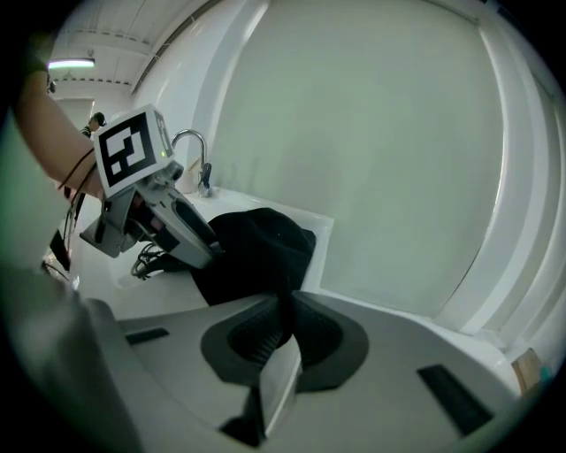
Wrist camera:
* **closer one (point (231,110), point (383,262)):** point (383,262)
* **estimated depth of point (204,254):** 13.9cm
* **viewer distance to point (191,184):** 49.5cm
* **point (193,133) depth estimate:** 37.1cm
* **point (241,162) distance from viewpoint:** 60.2cm
